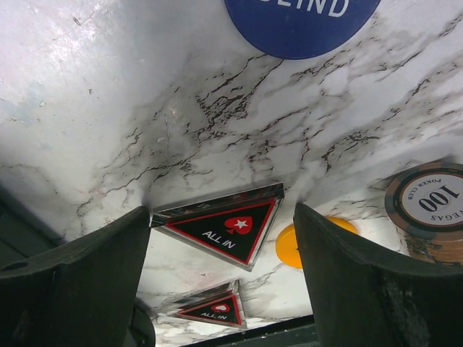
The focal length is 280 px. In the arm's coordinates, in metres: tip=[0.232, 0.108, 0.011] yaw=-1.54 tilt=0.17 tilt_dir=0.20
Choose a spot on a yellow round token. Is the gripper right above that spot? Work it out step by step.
Yellow round token: at (288, 254)
Going straight down, the gripper lands at: (222, 212)
Gap right in the picture ≈ 0.038 m
Gap up in the picture ≈ -0.038 m
Picture right, in the arm's axes = (cos(yaw), sin(yaw)) = (cos(-1.54), sin(-1.54)) = (0.031, -1.000)
Picture up, in the arm's axes = (-sin(yaw), cos(yaw)) = (1.000, 0.031)
Move = gap right × picture right + gap up × picture up = 0.038 × (0.031, -1.000) + (-0.038) × (1.000, 0.031) = (-0.037, -0.039) m
New position = tip + move = (0.232, 0.108) + (-0.037, -0.039) = (0.195, 0.069) m
Length of the move = √((-0.037)² + (-0.039)²) = 0.054 m
Lined up (within 0.02 m)? 0.054 ≥ 0.02, so no
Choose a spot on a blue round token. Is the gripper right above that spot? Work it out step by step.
Blue round token: at (288, 29)
Going straight down, the gripper lands at: (222, 212)
Gap right in the picture ≈ 0.025 m
Gap up in the picture ≈ 0.089 m
Picture right, in the arm's axes = (cos(yaw), sin(yaw)) = (cos(-1.54), sin(-1.54)) = (0.031, -1.000)
Picture up, in the arm's axes = (-sin(yaw), cos(yaw)) = (1.000, 0.031)
Move = gap right × picture right + gap up × picture up = 0.025 × (0.031, -1.000) + 0.089 × (1.000, 0.031) = (0.090, -0.022) m
New position = tip + move = (0.232, 0.108) + (0.090, -0.022) = (0.322, 0.086) m
Length of the move = √(0.090² + (-0.022)²) = 0.093 m
Lined up (within 0.02 m)? 0.093 ≥ 0.02, so no
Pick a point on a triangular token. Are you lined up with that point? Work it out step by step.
Triangular token: at (222, 310)
Going straight down, the gripper lands at: (222, 212)
Gap right in the picture ≈ -0.005 m
Gap up in the picture ≈ -0.109 m
Picture right, in the arm's axes = (cos(yaw), sin(yaw)) = (cos(-1.54), sin(-1.54)) = (0.031, -1.000)
Picture up, in the arm's axes = (-sin(yaw), cos(yaw)) = (1.000, 0.031)
Move = gap right × picture right + gap up × picture up = -0.005 × (0.031, -1.000) + (-0.109) × (1.000, 0.031) = (-0.109, 0.002) m
New position = tip + move = (0.232, 0.108) + (-0.109, 0.002) = (0.123, 0.110) m
Length of the move = √((-0.109)² + 0.002²) = 0.109 m
Lined up (within 0.02 m)? 0.109 ≥ 0.02, so no
